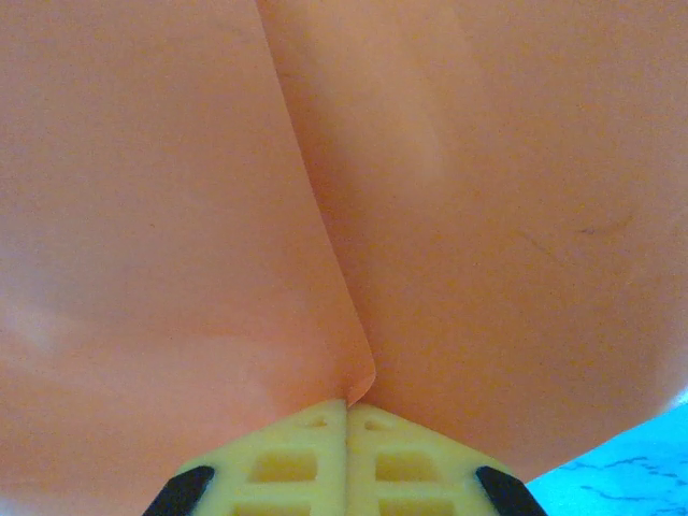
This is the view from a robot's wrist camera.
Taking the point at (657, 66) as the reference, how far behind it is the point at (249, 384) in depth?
3.2 centimeters
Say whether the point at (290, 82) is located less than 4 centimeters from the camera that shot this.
No
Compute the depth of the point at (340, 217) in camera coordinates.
8.2 centimeters
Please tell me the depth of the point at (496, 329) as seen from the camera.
8.7 centimeters
